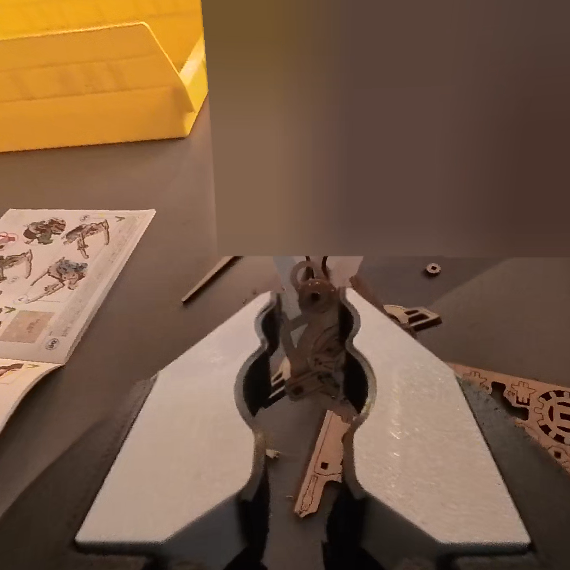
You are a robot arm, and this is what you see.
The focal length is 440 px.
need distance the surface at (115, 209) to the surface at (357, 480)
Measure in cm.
36.7
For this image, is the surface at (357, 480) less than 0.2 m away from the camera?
yes
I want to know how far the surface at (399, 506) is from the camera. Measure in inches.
2.5
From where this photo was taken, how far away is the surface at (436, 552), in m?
0.057
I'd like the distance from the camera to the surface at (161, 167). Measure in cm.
42.8
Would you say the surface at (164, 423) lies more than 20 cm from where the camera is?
no
